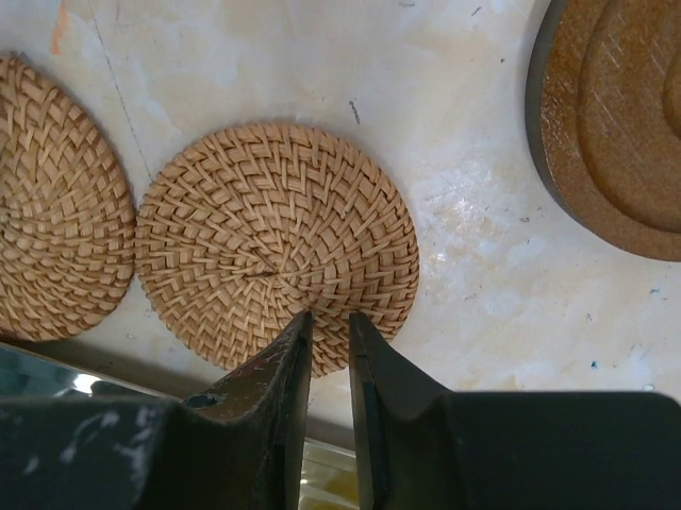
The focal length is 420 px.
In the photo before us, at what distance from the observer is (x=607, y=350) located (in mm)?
158

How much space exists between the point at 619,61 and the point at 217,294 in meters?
0.14

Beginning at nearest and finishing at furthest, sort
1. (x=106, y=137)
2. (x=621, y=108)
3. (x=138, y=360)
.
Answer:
1. (x=621, y=108)
2. (x=106, y=137)
3. (x=138, y=360)

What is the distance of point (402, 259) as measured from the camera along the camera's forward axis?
0.14 m

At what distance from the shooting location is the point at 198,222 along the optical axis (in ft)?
0.47

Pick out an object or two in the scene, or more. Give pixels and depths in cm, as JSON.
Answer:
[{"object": "dark wooden coaster", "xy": [624, 117], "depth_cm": 11.6}]

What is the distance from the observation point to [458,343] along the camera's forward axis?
0.526 feet

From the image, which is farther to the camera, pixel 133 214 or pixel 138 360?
pixel 138 360

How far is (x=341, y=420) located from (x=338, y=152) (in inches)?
4.47

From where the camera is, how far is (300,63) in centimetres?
12.4

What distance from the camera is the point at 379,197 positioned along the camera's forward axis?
0.442ft

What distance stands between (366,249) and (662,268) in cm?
10.4

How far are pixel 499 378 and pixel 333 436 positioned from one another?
7.3 cm

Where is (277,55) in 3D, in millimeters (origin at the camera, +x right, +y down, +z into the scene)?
(-19, -60, 123)

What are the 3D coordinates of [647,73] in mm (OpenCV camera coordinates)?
(84, -50, 112)

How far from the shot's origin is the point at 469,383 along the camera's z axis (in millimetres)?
167

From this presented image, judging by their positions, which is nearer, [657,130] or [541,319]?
[657,130]

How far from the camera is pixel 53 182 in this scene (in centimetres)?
13.9
